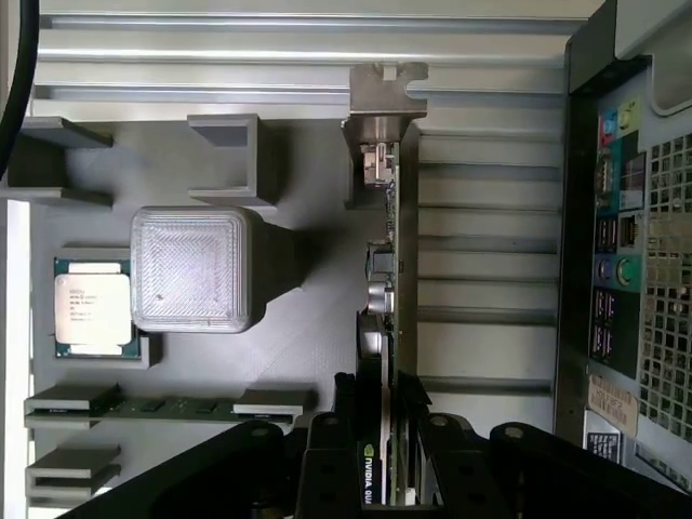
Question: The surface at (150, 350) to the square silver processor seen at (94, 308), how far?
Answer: 3.8 centimeters.

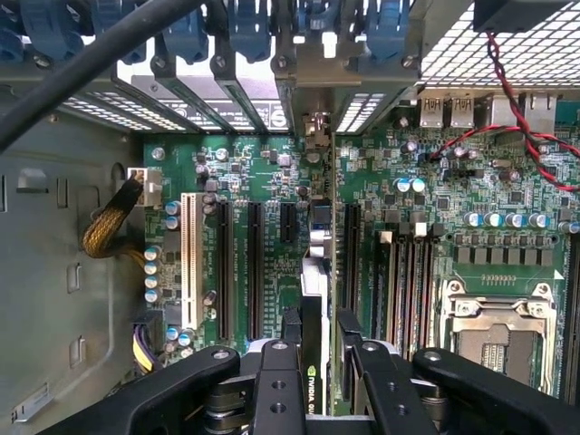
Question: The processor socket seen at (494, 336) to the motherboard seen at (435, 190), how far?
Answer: 10.1 centimeters.

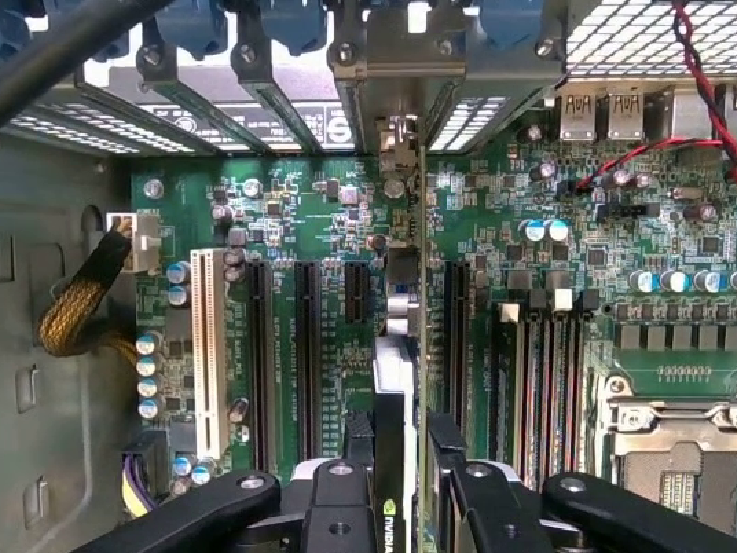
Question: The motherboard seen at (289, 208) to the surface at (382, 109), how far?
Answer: 9.1 centimeters.

